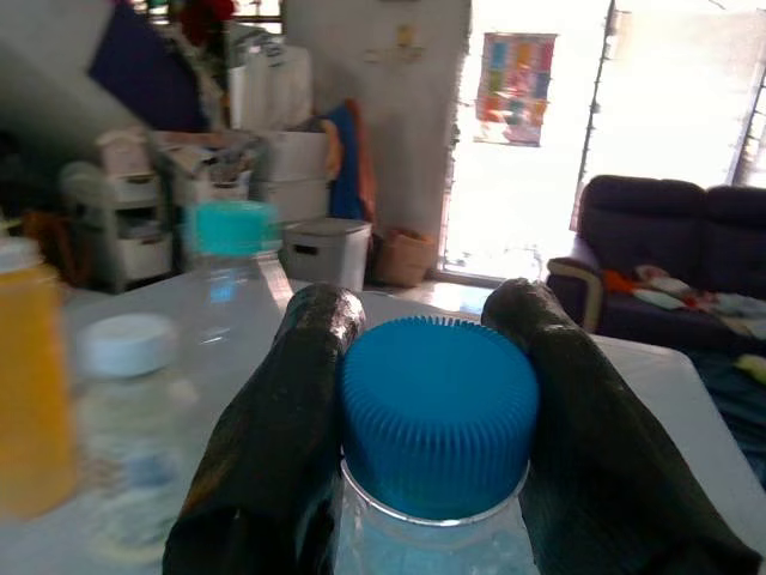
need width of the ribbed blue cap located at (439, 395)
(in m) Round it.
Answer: 0.03 meters
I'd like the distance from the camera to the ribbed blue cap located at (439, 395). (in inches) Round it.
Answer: 3 inches
